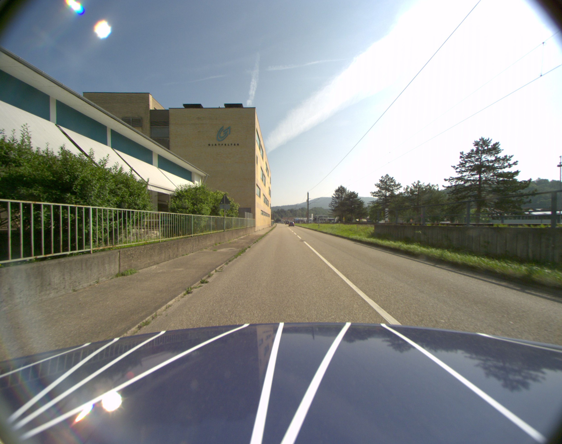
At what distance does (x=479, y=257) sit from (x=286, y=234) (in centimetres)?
1934

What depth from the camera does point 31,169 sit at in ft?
17.0

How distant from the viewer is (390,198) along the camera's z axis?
4522 cm

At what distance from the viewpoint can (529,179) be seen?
23.1m

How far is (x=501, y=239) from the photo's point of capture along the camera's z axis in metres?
6.33

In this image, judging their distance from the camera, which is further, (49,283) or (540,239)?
(540,239)

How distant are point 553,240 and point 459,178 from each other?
90.0 ft

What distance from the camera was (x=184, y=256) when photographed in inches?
334

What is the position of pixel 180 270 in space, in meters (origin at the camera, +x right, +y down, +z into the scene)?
(-3.42, 1.55, 6.62)

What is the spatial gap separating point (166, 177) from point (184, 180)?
14.4ft

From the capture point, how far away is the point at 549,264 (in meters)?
5.14

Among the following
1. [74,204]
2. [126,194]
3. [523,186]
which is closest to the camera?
[74,204]

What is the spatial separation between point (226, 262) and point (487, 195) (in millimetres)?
31136

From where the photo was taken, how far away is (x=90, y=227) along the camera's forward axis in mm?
5247

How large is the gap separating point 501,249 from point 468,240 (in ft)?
3.69

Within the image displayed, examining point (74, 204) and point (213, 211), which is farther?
point (213, 211)

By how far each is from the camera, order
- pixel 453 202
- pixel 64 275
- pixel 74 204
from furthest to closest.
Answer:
1. pixel 453 202
2. pixel 74 204
3. pixel 64 275

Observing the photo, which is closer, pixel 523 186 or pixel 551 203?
pixel 551 203

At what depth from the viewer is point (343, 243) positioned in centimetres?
1470

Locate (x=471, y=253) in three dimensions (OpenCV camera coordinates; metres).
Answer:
(7.02, 1.08, 7.33)

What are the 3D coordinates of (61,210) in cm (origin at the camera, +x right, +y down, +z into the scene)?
(-541, -34, 483)

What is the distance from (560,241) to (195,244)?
1211 centimetres

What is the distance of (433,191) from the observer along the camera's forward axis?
3479 cm
